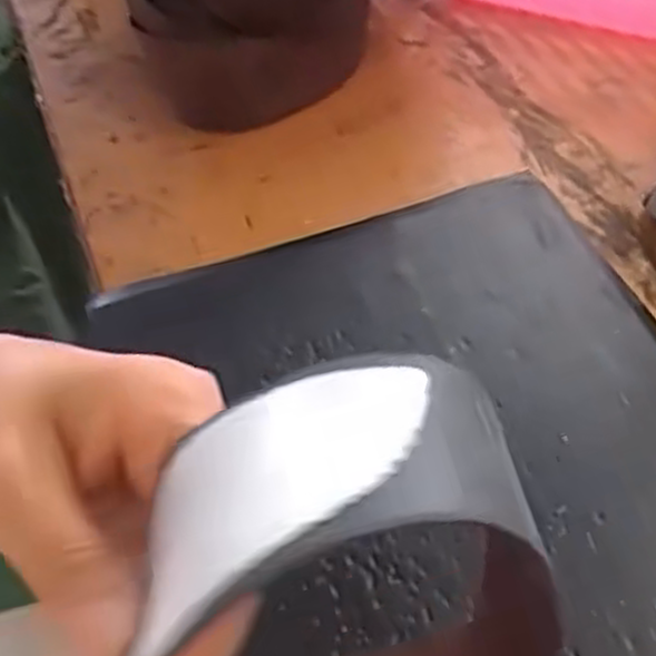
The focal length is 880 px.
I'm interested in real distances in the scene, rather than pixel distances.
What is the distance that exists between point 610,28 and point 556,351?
38.7cm

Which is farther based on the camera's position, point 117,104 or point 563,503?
point 117,104

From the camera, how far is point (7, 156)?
921 mm

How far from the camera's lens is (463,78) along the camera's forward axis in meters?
0.712

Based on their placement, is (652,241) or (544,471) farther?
(652,241)

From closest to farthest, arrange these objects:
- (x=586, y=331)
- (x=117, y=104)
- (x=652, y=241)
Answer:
(x=586, y=331), (x=652, y=241), (x=117, y=104)

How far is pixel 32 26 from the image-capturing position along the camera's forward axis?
2.518 ft

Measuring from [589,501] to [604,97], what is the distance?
0.379 m

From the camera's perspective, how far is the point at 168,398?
0.725 feet

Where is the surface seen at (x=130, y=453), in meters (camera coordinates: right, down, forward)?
(-0.045, 0.029, 0.217)

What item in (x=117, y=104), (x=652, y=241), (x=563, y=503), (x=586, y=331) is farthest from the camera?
(x=117, y=104)

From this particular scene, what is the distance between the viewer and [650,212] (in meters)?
0.593

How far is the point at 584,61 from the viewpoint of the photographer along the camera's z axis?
740mm

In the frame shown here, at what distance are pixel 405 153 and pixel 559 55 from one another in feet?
0.623

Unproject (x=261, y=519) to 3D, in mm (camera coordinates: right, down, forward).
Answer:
(-12, 36, 172)

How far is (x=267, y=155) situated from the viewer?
0.653m

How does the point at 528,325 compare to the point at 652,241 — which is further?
the point at 652,241

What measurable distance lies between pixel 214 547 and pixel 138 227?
1.583ft

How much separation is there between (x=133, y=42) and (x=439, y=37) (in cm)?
25.1

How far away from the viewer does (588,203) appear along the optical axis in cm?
61.7

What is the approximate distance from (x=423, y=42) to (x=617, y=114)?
6.87 inches

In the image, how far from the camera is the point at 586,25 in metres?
0.755

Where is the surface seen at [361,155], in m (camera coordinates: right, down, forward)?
(0.027, -0.131, 0.668)
